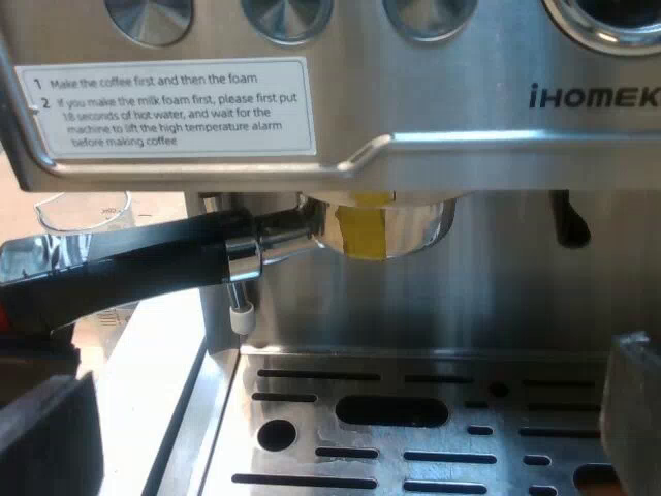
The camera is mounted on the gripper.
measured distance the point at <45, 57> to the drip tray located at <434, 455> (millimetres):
231
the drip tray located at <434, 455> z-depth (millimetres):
295
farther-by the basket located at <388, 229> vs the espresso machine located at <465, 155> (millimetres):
53
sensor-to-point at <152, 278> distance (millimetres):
210
